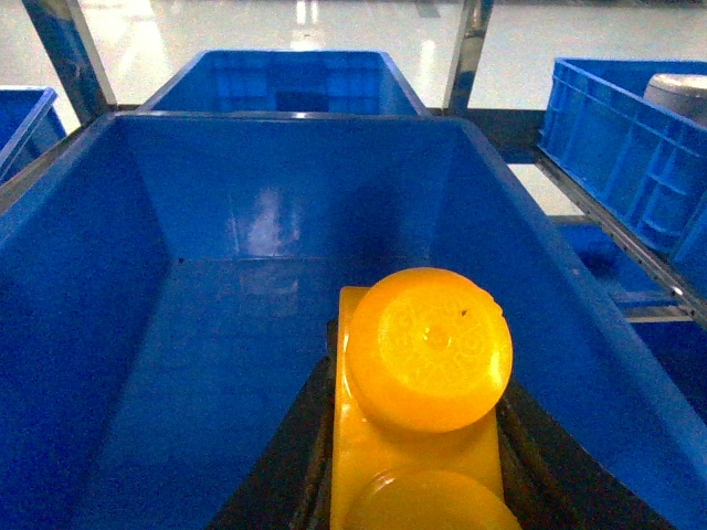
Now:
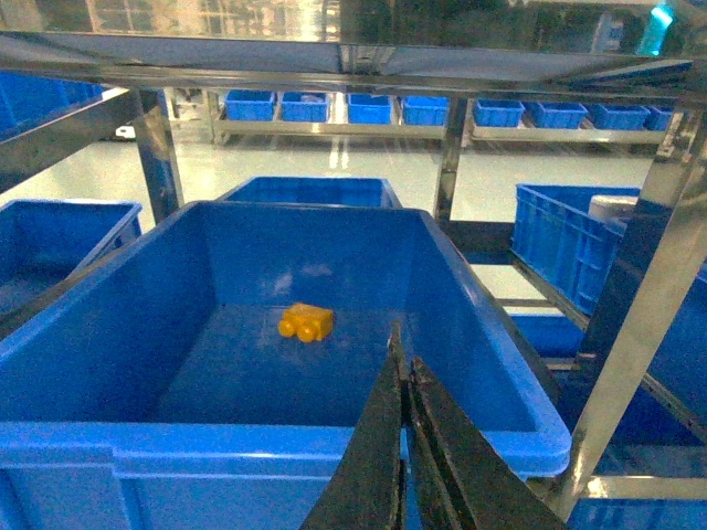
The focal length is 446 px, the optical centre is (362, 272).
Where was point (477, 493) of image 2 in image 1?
on the gripper
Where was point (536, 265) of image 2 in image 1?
[576, 171]
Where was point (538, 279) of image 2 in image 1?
[578, 190]
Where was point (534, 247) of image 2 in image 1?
[575, 147]
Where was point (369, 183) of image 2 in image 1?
[364, 59]
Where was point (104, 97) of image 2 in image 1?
out of view
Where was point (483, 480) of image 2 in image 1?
on the gripper
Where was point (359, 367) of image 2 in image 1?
hidden
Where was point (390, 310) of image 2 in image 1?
[412, 256]
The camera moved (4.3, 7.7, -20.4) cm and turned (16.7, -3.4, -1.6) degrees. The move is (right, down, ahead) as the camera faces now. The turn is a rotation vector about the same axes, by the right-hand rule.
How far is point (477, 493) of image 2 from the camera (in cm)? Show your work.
Match in image 1: it moves with the camera, so can't triangulate
Depth: about 6.5 cm
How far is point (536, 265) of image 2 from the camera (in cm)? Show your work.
Match in image 1: (576, 171)
Lens distortion: small
Without the rotation = (576, 171) rotated by (-16.7, 3.4, 1.6) degrees = (606, 308)
Shift in x = 606 - 536 = 70 px
Pixels from centre = 606 - 362 = 244 px
Depth = (focal length * move right - pixels from centre * move ahead) / shift = (446 * 4.3 - 244 * (-20.4)) / 70 = (1917.8 - (-4977.6)) / 70 = 6895.4 / 70 = 98.5 cm
